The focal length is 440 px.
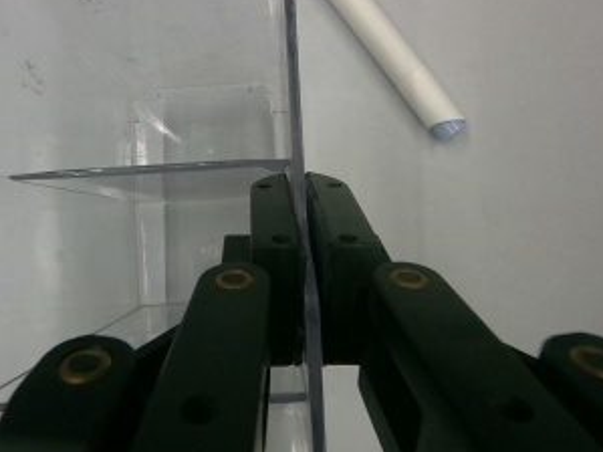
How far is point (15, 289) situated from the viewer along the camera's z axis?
0.127m

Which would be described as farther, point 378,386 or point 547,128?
point 547,128

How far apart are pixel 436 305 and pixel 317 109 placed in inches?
5.08

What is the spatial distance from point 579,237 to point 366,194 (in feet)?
0.271

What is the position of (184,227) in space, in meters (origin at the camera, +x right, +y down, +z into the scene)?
(-0.050, 0.000, 0.184)

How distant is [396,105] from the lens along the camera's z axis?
0.183 m

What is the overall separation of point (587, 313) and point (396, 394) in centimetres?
13.7

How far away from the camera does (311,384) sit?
84 mm

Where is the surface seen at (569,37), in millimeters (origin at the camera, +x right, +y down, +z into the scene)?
(104, -74, 180)

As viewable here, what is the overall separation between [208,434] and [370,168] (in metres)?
0.148

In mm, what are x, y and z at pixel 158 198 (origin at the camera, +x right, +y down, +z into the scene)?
(-60, -11, 178)

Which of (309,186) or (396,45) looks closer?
(309,186)

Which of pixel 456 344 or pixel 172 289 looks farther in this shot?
pixel 172 289

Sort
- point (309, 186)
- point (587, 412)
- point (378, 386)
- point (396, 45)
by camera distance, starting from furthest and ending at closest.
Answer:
point (396, 45) → point (309, 186) → point (378, 386) → point (587, 412)

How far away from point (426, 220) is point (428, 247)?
0.41 inches

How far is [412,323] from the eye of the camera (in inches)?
2.65

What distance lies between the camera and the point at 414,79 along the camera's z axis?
6.72 inches

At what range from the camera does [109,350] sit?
2.36 inches

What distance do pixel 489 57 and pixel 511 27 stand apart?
1.5cm

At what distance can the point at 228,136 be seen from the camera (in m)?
0.189

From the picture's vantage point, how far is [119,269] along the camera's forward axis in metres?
0.177

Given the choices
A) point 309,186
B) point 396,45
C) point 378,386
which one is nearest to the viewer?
point 378,386

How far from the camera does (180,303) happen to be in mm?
186
